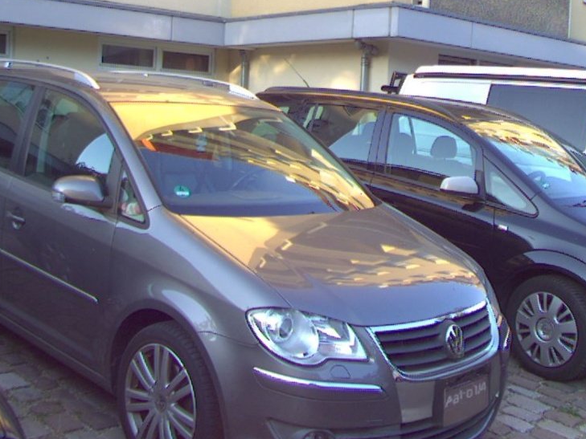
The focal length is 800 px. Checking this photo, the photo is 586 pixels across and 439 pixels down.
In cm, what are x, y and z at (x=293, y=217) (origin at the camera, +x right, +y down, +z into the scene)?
(0, -1, 360)

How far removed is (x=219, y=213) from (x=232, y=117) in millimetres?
1084

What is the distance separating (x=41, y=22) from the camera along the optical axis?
11840mm

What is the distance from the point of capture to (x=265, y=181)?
13.4ft

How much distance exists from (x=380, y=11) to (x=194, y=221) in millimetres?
8734

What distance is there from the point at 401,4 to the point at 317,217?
8.15 m

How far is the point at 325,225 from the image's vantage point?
359cm

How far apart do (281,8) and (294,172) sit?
33.4 feet

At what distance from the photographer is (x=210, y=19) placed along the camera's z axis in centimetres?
1376

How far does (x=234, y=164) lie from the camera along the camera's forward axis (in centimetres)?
543

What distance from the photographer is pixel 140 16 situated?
1290 cm

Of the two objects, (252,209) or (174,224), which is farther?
(252,209)

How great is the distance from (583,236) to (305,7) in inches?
331

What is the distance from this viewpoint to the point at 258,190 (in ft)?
12.9

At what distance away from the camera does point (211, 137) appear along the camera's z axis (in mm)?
4421

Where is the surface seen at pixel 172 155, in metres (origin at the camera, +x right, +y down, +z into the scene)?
(-0.72, -0.37, 4.69)

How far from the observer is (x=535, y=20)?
14.3 m

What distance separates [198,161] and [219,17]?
9282 mm

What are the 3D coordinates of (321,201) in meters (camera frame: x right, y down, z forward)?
(0.13, -0.09, 3.97)
